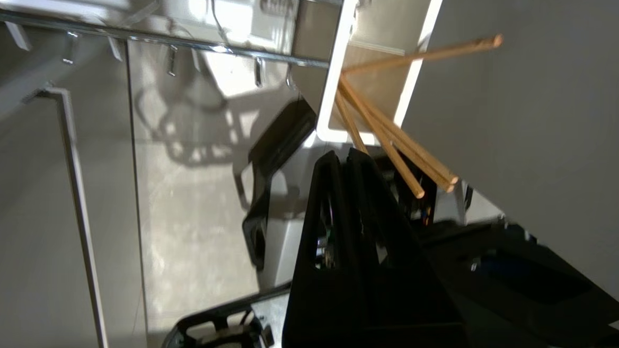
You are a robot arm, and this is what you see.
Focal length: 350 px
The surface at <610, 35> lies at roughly 21 cm from the camera.
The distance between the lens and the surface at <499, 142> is 28 cm.
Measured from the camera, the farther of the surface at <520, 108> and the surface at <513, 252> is the surface at <513, 252>.
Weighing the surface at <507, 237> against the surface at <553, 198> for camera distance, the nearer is the surface at <553, 198>.
